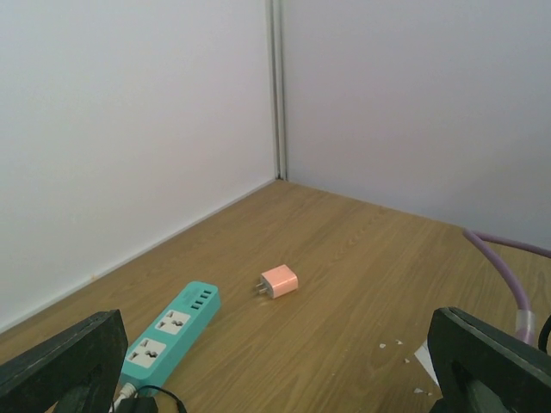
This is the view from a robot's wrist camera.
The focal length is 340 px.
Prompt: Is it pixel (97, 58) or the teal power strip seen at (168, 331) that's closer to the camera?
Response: The teal power strip seen at (168, 331)

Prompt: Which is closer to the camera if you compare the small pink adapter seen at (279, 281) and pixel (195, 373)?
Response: Pixel (195, 373)

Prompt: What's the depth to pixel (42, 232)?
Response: 50.2 centimetres

